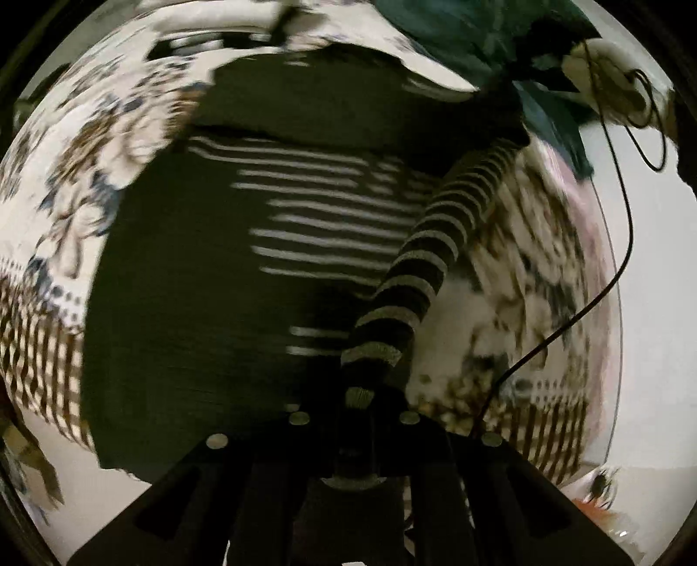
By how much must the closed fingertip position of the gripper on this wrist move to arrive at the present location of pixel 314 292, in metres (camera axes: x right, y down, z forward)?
(-0.029, -0.036, 0.086)

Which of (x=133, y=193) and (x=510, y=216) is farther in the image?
(x=510, y=216)

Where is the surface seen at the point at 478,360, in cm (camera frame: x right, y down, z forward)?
(13.1, 6.7, 23.9)

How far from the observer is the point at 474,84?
34.9 centimetres

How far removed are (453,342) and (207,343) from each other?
0.718 feet

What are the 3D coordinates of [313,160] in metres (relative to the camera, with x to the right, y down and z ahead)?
(-0.037, -0.137, 0.244)

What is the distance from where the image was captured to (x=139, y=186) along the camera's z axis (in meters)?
0.20

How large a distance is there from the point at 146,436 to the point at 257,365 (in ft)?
0.43

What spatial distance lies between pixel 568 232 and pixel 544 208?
71 millimetres

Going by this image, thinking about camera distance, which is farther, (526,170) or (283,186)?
(526,170)

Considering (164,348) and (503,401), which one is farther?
(503,401)

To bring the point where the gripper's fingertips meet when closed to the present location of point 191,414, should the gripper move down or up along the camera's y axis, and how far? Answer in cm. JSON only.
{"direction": "down", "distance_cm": 6.4}

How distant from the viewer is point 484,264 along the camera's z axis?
0.862ft

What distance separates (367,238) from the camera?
0.24 metres

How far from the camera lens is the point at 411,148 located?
0.27 m

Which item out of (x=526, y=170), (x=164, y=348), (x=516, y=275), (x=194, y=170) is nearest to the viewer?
(x=164, y=348)

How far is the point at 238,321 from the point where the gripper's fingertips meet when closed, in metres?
0.11

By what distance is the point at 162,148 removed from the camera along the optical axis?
210 millimetres

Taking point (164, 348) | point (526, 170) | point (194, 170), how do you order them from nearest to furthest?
point (164, 348), point (194, 170), point (526, 170)

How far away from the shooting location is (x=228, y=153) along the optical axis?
22.6 centimetres

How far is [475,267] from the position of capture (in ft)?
0.85

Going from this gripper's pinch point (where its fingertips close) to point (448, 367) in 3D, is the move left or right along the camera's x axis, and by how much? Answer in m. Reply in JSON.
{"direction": "right", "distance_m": 0.092}

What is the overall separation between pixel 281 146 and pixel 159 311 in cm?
20.2

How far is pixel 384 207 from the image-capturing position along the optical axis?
0.816 feet

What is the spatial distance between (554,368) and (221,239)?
1.353 feet

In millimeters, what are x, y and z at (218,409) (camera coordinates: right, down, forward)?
(-106, 93, 179)

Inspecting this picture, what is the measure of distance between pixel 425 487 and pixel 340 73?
17.05 inches
